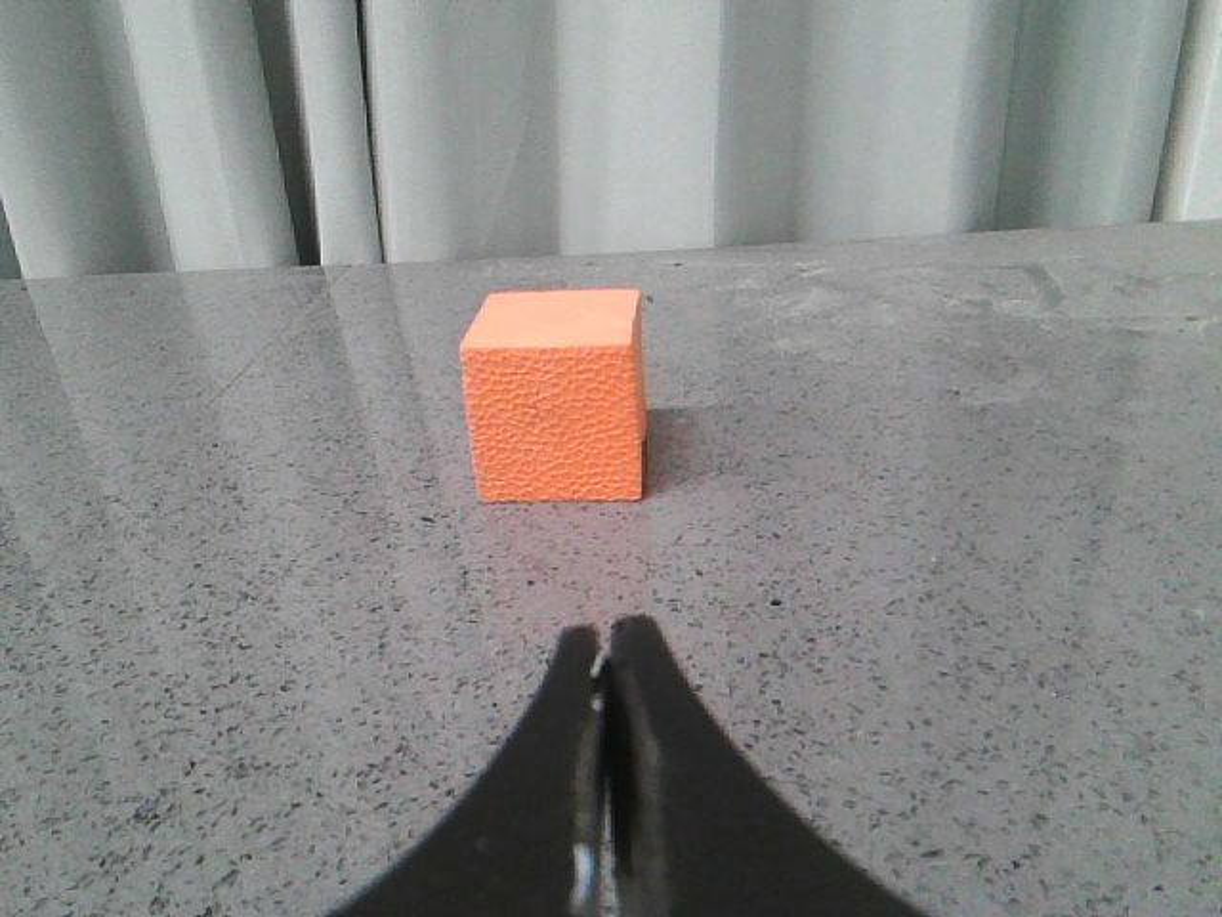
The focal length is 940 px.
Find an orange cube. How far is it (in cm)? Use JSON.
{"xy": [554, 394], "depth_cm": 31.9}
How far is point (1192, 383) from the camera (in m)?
0.404
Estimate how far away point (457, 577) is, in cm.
29.8
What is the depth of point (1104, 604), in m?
0.268
